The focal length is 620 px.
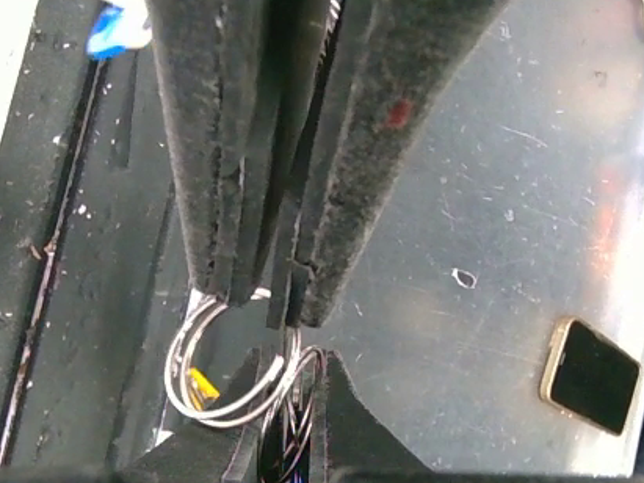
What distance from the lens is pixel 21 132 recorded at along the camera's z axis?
24.3 cm

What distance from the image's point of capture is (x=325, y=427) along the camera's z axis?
0.09m

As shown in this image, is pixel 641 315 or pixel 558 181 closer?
pixel 558 181

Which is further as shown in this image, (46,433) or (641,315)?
(641,315)

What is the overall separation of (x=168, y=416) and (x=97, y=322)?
0.06m

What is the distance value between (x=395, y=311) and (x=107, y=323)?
0.584 feet

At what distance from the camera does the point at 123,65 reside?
26.9cm

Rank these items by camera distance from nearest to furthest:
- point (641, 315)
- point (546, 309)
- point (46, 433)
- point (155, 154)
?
point (46, 433) < point (155, 154) < point (546, 309) < point (641, 315)

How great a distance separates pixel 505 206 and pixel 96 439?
31.3 centimetres

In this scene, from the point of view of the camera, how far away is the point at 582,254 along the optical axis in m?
0.52

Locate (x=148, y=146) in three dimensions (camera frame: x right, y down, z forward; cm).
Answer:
(-7.7, -4.2, 27.7)

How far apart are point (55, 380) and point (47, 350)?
0.01 metres

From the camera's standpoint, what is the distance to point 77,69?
25.6 centimetres

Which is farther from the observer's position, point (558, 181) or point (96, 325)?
point (558, 181)

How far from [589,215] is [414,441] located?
0.26 meters

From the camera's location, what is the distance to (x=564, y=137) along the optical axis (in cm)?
48.9

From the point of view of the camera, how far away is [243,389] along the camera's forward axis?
11.0cm

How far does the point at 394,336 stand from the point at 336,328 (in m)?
0.05

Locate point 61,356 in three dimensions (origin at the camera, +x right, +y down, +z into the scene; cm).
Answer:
(-11.0, 4.9, 25.6)

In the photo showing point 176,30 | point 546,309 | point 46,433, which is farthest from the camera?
point 546,309

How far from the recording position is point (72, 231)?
0.26m

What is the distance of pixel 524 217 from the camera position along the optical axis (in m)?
0.46

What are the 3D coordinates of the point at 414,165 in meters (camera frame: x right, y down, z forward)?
(0.057, -0.046, 0.382)
